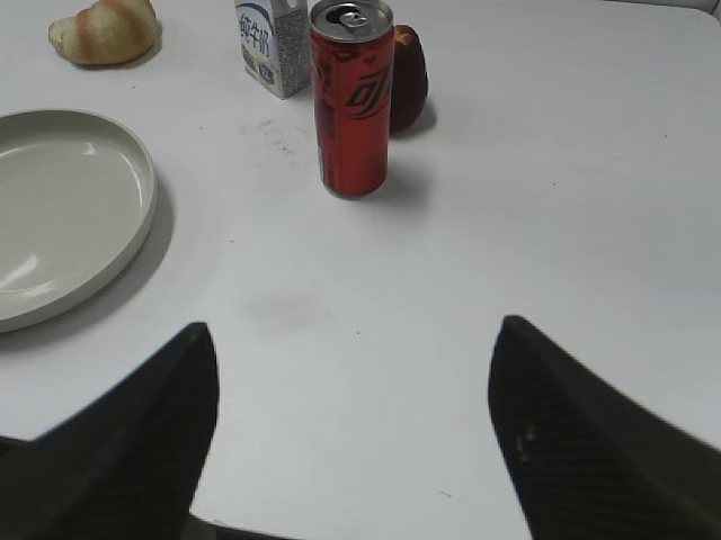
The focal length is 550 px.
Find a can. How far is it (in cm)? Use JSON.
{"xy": [352, 33], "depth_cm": 33.7}
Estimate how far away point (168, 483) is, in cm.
9.2
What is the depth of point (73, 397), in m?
0.346
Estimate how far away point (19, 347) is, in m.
0.367
